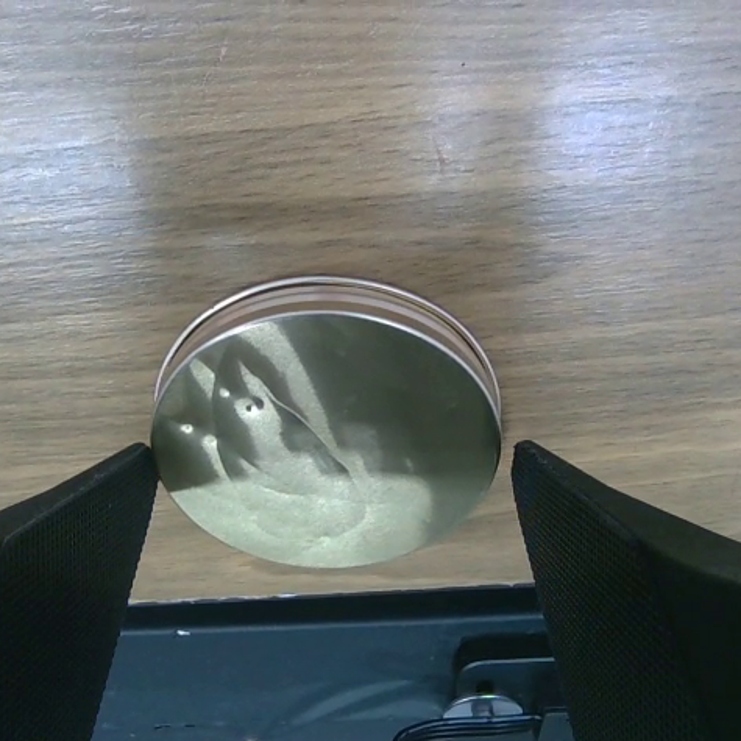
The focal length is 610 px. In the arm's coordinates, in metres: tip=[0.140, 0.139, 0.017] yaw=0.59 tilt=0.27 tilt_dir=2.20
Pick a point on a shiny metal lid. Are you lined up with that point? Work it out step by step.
Shiny metal lid: pixel (325, 436)
Where the gripper would land: (330, 458)
Offset right in the picture ≈ -0.001 m
Offset up in the picture ≈ 0.011 m
Picture right, in the arm's axes = (cos(yaw), sin(yaw)) = (cos(0.59), sin(0.59)) = (0.831, 0.556)
Picture up, in the arm's axes = (-sin(yaw), cos(yaw)) = (-0.556, 0.831)
Move = offset right * picture right + offset up * picture up = -0.001 * (0.831, 0.556) + 0.011 * (-0.556, 0.831) = (-0.007, 0.009) m
New position = tip + move = (0.140, 0.139) + (-0.007, 0.009) = (0.133, 0.148) m
Distance to move = sqrt((-0.007)^2 + 0.009^2) = 0.011 m
Lined up (within 0.02 m)? 0.011 < 0.02, so yes
